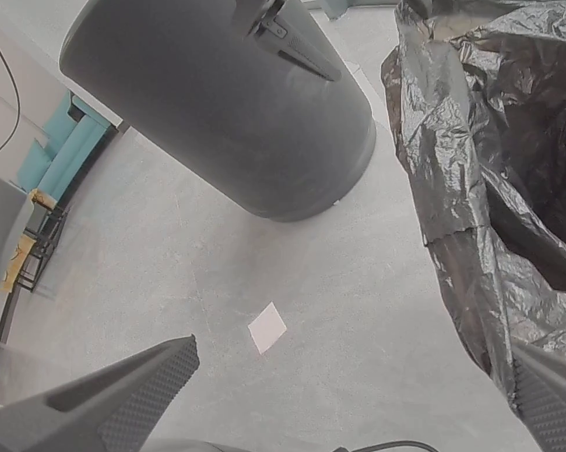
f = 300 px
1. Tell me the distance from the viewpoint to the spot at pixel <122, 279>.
1052 millimetres
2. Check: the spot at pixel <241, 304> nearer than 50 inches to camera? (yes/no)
yes
